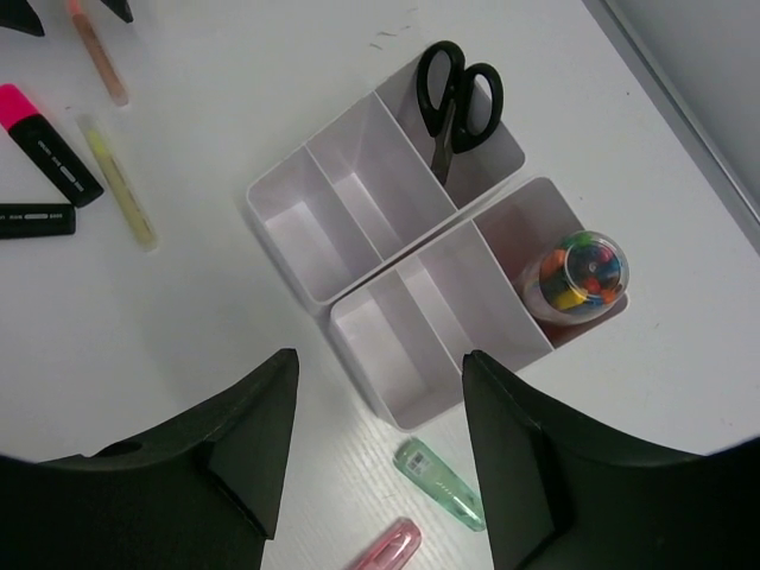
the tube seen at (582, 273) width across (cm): 6
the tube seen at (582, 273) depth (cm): 24
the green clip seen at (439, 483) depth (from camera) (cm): 35
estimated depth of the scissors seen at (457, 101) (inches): 11
